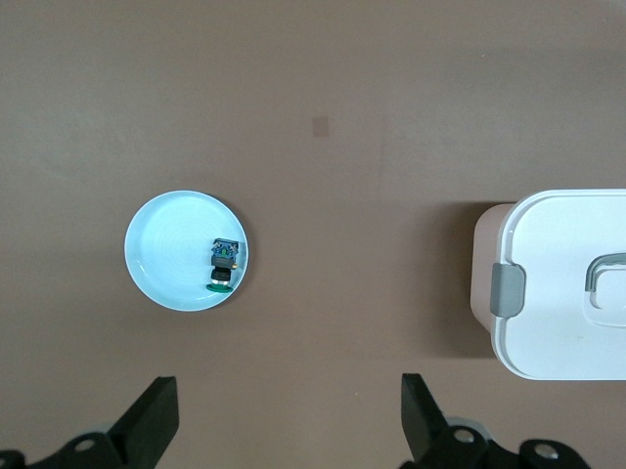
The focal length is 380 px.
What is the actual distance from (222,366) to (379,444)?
0.959 feet

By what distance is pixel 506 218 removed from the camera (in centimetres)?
44.1

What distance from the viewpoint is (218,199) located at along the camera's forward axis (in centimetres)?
57.3

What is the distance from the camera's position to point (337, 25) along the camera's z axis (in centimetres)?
54.4

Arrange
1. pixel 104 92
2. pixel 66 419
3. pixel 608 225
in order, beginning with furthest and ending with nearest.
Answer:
pixel 66 419, pixel 104 92, pixel 608 225

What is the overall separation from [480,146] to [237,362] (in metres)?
0.509

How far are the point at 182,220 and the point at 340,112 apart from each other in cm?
28.8

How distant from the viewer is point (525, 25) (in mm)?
551

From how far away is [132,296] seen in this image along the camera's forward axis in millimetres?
589

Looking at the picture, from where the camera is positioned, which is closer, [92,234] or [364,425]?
[92,234]

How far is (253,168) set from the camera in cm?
56.8

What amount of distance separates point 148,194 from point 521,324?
0.539 metres

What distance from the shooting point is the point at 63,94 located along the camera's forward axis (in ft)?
1.796

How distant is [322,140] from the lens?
0.565 m

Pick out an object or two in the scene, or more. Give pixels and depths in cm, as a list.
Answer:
- box (568, 283): 44.2 cm

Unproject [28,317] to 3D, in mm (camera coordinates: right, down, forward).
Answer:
(-451, 123, 589)

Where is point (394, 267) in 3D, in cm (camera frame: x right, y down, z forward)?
(12.3, 4.5, 59.3)

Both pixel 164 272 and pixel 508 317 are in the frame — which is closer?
pixel 508 317
